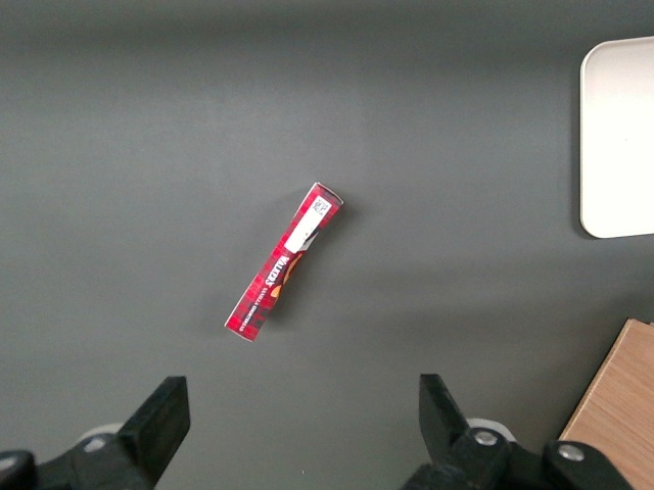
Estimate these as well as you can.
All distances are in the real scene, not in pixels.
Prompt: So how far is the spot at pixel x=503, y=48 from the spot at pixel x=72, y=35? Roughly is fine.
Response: 566 mm

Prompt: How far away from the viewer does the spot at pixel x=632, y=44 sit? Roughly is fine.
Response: 517 mm

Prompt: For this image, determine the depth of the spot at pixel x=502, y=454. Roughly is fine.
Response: 92 mm

